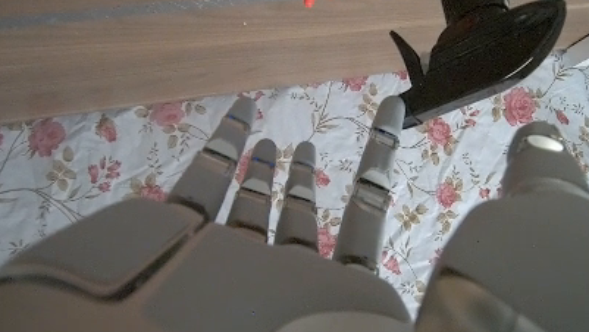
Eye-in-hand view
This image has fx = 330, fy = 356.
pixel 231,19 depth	43.6 cm
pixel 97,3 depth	37.9 cm
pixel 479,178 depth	66.3 cm
